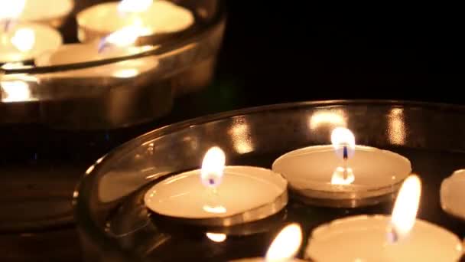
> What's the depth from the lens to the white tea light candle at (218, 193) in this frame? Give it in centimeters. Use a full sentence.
Relative to the camera, the white tea light candle at (218, 193) sits at a depth of 34.0 centimeters.
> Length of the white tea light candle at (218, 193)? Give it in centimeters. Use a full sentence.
Measured end to end, the white tea light candle at (218, 193) is approximately 3.8 centimeters.
